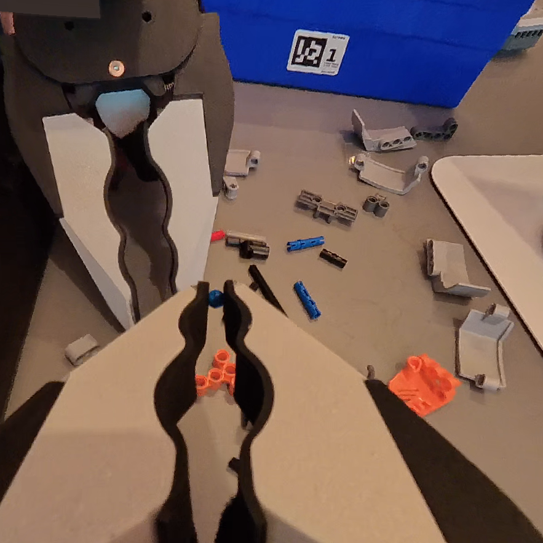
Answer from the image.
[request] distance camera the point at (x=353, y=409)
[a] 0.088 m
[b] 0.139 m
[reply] [a] 0.088 m
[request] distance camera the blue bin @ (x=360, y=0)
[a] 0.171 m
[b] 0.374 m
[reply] [b] 0.374 m
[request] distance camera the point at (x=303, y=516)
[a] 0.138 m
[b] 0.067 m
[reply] [b] 0.067 m
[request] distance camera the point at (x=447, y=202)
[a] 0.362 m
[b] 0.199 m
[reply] [a] 0.362 m
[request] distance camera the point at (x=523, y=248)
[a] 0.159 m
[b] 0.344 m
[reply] [b] 0.344 m
